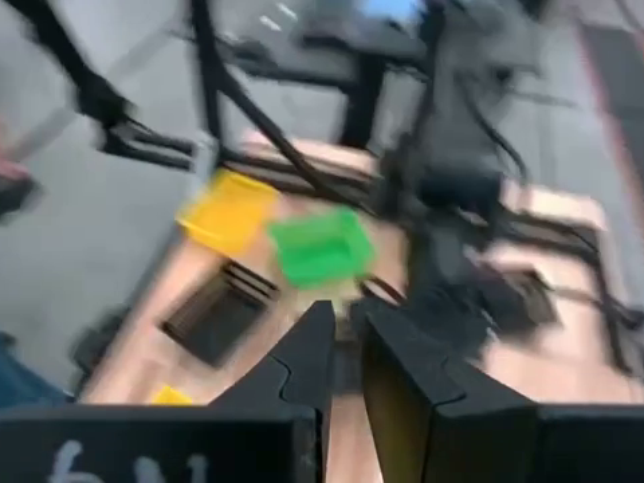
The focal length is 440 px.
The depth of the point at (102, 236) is 77 in.
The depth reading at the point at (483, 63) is 16 in.
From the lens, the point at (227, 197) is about 32 in away.
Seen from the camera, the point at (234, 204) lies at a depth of 32 in.
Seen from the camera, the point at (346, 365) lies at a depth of 22 in.
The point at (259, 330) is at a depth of 26 in.
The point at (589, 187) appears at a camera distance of 92 in.
